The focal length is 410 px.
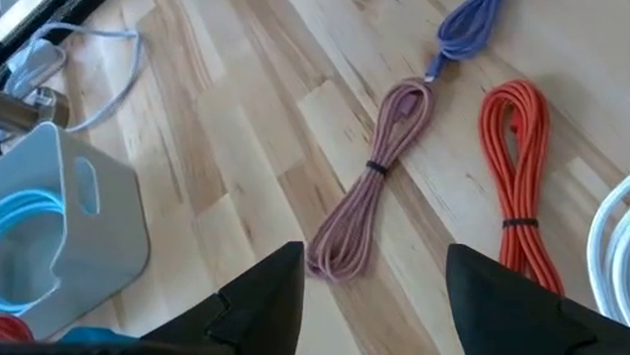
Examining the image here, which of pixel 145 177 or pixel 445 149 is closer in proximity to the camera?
pixel 445 149

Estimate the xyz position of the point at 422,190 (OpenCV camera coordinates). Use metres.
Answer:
(0.073, 0.009, 0.272)

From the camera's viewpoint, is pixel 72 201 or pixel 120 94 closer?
pixel 72 201

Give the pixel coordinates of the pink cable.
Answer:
(374, 173)

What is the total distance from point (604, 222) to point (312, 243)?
17.8 centimetres

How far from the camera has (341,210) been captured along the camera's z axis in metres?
0.29

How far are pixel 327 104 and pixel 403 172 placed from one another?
9.2cm

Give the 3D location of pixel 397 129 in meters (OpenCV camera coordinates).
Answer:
(0.059, -0.034, 0.291)

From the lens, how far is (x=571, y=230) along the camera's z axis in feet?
0.72

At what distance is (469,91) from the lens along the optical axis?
0.28 metres

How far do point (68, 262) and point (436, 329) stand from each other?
26.3cm

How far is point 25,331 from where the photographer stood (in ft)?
0.92

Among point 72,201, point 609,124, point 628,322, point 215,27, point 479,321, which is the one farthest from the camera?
point 215,27

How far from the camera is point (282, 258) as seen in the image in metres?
0.09

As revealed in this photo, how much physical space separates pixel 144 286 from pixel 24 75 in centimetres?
32.2

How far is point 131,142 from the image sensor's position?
440 mm

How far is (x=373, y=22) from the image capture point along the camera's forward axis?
13.47 inches

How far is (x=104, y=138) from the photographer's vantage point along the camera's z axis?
467 mm
